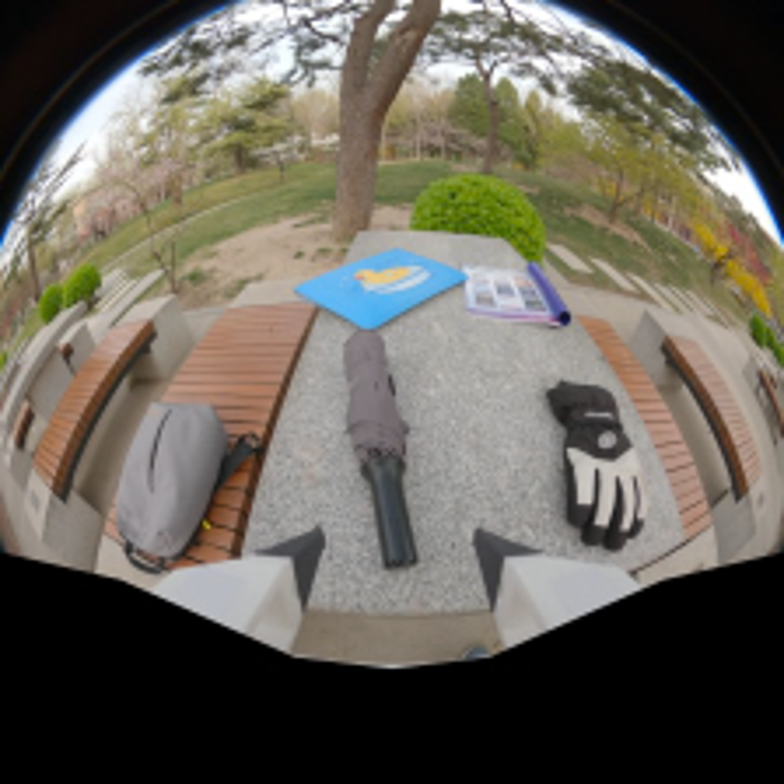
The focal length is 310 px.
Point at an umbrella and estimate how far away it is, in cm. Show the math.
Location: (376, 432)
Endpoints: (358, 454), (405, 441)
Size in pixels = sqrt((405 - 358)^2 + (454 - 441)^2) = 49 px
Actual size: about 5.3 cm
Distance from the camera = focal length * actual size / size in pixels = 310 * 5.3 / 49 = 33.5 cm
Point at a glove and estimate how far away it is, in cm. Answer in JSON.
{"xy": [607, 488], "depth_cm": 27.3}
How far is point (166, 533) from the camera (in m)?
0.460
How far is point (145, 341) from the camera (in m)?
1.291
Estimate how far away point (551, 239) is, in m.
3.039
